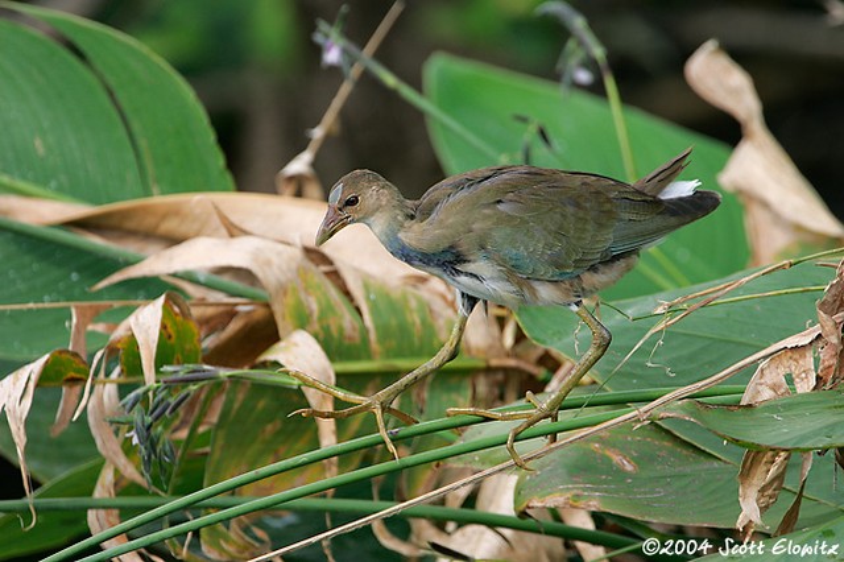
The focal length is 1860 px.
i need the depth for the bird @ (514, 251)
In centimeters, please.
117.3 centimeters
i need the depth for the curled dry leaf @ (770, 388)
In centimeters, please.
110.6 centimeters
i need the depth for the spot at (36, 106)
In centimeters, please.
169.1 centimeters
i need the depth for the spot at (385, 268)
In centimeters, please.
152.5 centimeters
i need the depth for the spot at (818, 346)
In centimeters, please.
111.3 centimeters
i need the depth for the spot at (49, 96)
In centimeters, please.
169.6 centimeters
